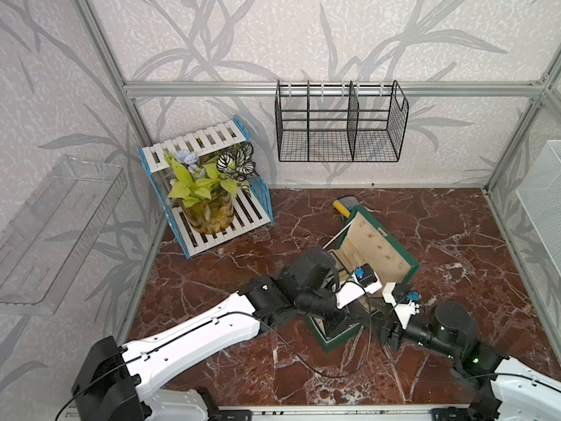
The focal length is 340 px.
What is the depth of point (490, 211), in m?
1.172
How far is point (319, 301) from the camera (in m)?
0.614
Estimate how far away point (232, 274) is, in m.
1.004
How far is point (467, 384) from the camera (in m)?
0.599
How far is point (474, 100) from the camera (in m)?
1.022
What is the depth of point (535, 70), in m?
0.941
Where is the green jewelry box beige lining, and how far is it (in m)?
(369, 256), 0.901 m
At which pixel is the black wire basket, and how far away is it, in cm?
(316, 123), 107.5 cm
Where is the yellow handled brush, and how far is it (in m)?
(344, 205), 1.154 m
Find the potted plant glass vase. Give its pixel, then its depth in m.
(205, 191), 0.867 m
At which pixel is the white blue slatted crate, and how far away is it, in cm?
(208, 186), 89.3 cm
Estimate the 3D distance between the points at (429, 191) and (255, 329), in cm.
90.8
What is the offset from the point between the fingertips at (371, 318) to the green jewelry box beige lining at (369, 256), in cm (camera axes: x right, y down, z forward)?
2.8, -10.1, 20.7
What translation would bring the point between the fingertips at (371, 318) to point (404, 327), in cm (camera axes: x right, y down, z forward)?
6.1, 1.1, -2.5
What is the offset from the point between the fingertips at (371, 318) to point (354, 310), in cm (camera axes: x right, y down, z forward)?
-4.3, -3.4, -6.9
